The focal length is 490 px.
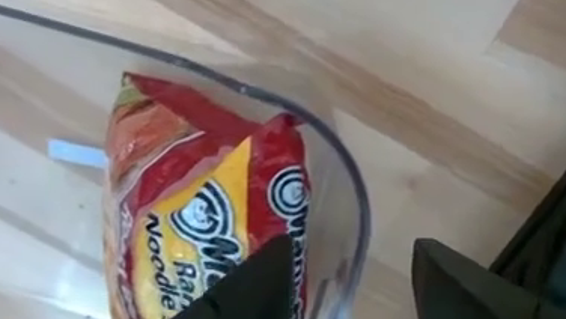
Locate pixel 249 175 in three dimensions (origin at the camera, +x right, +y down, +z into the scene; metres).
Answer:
(-0.009, 0.004, 0.137)

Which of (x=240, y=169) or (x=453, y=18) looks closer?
(x=240, y=169)

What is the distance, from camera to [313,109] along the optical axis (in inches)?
8.35

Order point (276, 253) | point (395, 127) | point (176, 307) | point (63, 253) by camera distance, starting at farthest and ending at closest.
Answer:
1. point (63, 253)
2. point (395, 127)
3. point (176, 307)
4. point (276, 253)

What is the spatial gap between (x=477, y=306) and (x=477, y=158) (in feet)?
0.489

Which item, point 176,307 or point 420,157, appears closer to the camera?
point 176,307

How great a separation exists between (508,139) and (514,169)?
14 mm

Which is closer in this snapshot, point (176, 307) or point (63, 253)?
point (176, 307)

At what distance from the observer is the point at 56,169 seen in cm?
24.0

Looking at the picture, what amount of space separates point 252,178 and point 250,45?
89 millimetres

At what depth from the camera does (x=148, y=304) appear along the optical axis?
0.542 ft

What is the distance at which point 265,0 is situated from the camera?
0.203 meters

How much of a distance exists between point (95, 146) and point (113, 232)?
0.068 m

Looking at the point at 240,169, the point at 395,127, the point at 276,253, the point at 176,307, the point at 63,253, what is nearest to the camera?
the point at 276,253

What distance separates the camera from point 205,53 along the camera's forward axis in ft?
0.698

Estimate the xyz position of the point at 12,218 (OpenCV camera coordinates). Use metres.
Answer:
(-0.135, 0.030, 0.252)

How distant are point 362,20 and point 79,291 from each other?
195mm

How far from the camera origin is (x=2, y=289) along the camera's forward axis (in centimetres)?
26.5

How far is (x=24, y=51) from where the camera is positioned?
22.5 centimetres

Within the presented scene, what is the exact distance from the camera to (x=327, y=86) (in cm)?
20.9

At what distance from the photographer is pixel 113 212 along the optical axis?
0.587ft

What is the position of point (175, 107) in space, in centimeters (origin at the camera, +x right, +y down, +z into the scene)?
(-4.1, -2.0, 19.0)

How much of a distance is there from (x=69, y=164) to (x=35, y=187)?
0.92 inches
